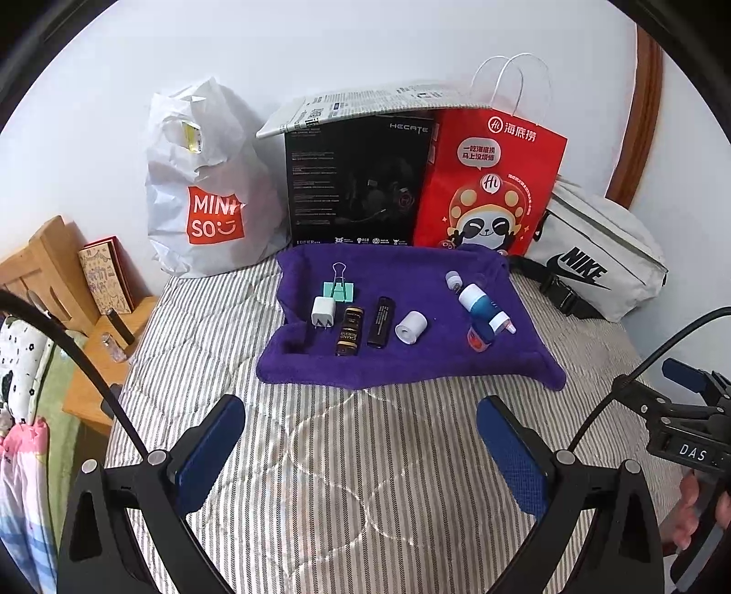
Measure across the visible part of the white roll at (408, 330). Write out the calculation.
Real size ≈ 4.1 cm
Opposite edges: (400, 339), (423, 315)
Apparent size = √((423 - 400)² + (339 - 315)²) = 33 px
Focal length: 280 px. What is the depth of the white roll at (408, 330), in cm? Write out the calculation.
Depth = focal length × real size / apparent size = 280 × 4.1 / 33 = 34.8 cm
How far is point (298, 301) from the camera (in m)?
0.349
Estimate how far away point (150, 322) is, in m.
0.348
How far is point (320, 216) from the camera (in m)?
0.422
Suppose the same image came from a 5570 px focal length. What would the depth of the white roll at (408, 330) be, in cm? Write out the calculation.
Depth = focal length × real size / apparent size = 5570 × 4.1 / 33 = 692.0 cm
